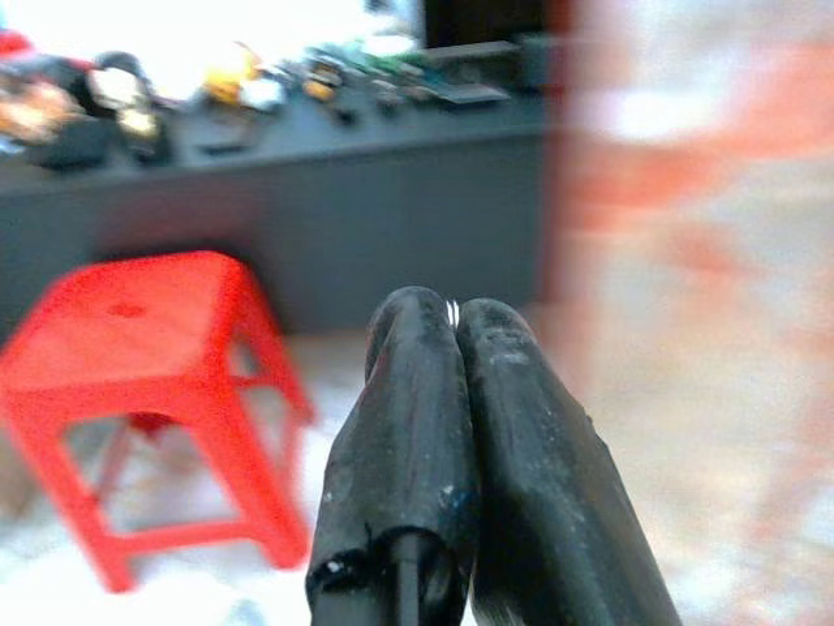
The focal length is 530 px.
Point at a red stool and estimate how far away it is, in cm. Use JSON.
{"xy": [143, 368], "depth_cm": 65.1}
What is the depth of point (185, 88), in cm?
99.2
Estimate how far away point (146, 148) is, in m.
0.812
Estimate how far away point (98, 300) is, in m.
0.785
